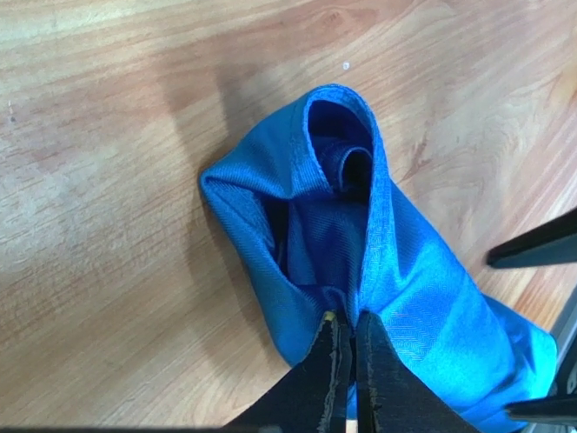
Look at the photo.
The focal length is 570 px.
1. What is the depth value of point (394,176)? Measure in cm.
Depth: 22 centimeters.
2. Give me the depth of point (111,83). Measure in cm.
Estimated at 13 centimeters.
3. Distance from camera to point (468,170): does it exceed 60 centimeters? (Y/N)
N.
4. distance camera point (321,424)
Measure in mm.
76 millimeters.
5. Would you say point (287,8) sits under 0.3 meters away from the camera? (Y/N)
Y.
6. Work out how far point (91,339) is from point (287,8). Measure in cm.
About 11 centimeters apart.
